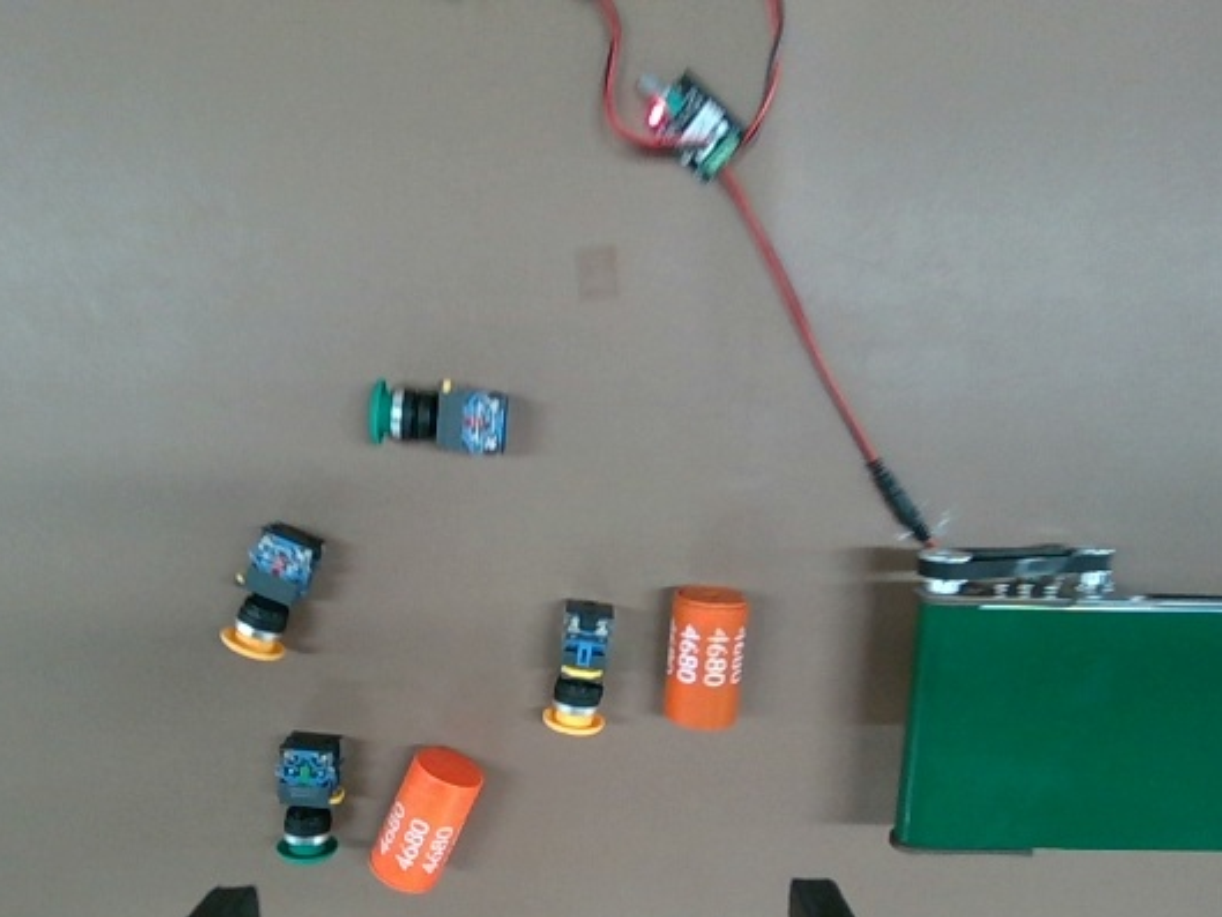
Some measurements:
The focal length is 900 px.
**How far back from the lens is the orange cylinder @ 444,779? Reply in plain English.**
0.551 metres from the camera.

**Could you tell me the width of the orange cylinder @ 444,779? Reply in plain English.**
Probably around 0.045 metres.

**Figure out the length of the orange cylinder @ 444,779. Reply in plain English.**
Approximately 0.092 metres.

